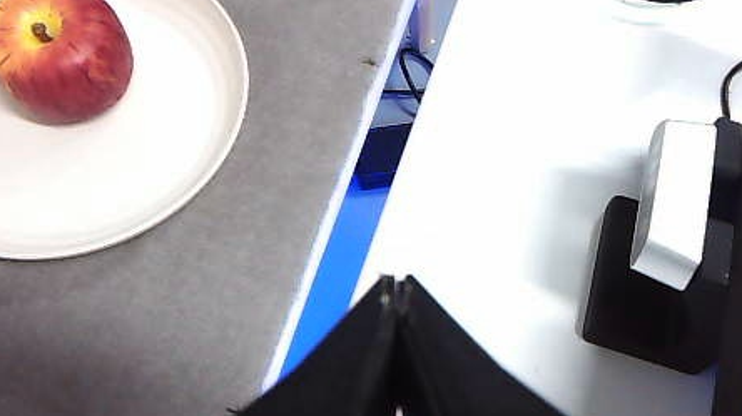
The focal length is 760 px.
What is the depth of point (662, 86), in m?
0.491
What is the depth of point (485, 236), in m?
0.434
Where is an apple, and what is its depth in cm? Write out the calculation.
Location: (55, 40)
Endpoints: (13, 94), (105, 2)
Span in the image = √((105 - 13)² + (94 - 2)²) = 130 px
Physical span ≈ 7.0 cm
Depth = focal length · physical span / span in the image = 760 · 7.0 / 130 = 40.9 cm
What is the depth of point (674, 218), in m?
0.335
